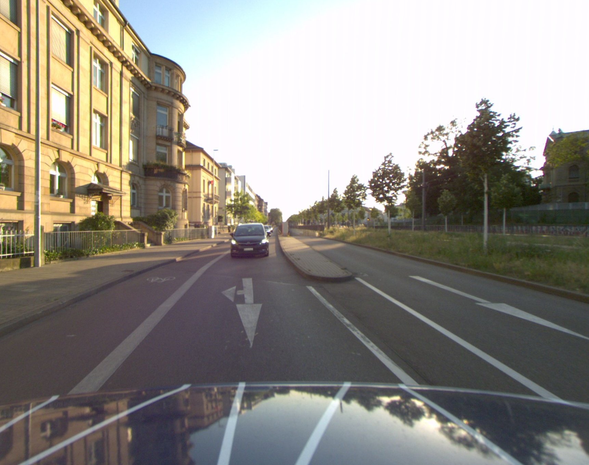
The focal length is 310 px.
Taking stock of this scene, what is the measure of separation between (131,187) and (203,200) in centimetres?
2222

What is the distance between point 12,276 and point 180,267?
5351 millimetres

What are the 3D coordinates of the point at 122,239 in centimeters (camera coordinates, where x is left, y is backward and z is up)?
(1011, -1686, -40)

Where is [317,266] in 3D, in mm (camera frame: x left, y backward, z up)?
(-698, -11130, -1185)

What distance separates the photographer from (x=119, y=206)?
20.5m

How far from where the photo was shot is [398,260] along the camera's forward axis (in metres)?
14.2

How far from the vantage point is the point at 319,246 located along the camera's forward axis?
22.5 metres

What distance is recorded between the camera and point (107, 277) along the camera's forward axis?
859cm

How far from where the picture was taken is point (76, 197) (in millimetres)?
15841

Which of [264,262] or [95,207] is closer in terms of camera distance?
[264,262]

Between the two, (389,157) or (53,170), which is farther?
(389,157)

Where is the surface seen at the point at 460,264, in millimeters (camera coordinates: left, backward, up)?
(-5544, -11870, -1073)

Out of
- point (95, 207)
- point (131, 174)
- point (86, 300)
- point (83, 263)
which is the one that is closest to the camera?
point (86, 300)

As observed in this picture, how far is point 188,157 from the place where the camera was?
4381 centimetres

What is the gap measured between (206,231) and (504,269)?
2716 cm

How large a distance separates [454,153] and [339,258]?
619cm

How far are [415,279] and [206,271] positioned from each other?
6.56 m

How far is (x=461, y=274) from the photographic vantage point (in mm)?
10103

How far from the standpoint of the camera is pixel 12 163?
1184 cm

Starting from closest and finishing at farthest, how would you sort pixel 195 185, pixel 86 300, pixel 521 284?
pixel 86 300 < pixel 521 284 < pixel 195 185

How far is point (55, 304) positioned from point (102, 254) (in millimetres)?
8046

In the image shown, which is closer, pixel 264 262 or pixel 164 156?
pixel 264 262

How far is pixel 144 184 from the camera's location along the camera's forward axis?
81.0ft
